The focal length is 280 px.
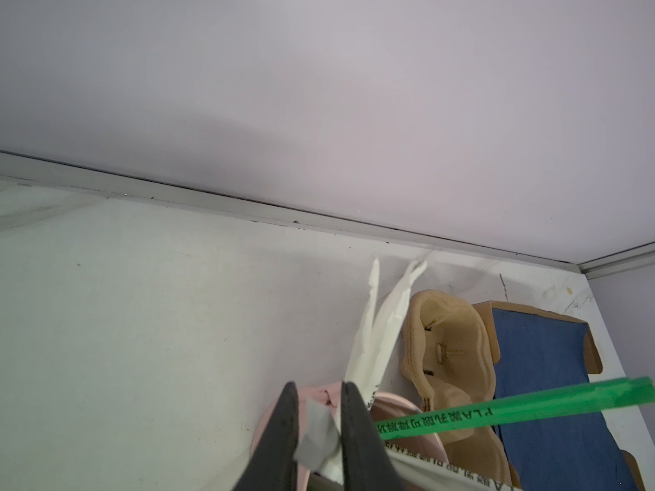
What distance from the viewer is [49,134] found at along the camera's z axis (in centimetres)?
21.7

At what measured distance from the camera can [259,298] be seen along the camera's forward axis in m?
0.266

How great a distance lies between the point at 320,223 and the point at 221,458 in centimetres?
23.1

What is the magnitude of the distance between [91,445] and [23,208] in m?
0.173

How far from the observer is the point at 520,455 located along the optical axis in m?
0.288

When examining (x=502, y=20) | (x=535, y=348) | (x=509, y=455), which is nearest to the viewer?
(x=502, y=20)

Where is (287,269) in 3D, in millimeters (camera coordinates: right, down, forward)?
(-43, 23, 289)

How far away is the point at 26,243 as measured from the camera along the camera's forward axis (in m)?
0.204

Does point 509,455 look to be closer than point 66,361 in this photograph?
No

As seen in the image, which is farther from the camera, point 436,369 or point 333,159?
point 436,369

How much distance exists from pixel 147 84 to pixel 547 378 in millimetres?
499

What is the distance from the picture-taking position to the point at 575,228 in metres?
0.441

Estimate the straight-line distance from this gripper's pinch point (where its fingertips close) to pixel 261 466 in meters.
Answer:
0.035

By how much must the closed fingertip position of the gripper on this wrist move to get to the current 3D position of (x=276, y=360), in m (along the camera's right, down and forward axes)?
(-0.045, 0.048, 0.158)

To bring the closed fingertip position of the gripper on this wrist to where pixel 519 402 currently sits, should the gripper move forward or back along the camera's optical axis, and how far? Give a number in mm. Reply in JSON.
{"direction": "forward", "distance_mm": 48}

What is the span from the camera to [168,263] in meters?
0.242

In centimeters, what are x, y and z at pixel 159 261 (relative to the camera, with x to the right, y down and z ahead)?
(-14.7, 1.3, 23.9)

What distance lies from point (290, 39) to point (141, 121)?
0.441 ft

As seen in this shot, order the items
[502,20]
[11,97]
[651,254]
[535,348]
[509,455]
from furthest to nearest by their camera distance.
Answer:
[651,254]
[535,348]
[509,455]
[11,97]
[502,20]

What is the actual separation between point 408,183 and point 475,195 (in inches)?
3.73

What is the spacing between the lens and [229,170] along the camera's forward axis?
270mm

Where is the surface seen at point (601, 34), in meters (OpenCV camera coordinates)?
(0.172, -0.124, 0.175)

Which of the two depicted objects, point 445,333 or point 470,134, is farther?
point 445,333

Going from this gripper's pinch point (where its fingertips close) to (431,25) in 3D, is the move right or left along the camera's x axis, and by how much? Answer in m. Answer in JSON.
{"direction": "right", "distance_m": 0.064}

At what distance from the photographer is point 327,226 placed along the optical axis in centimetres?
34.3

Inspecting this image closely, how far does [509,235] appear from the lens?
0.452 metres

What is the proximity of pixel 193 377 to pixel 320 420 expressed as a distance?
0.611 ft
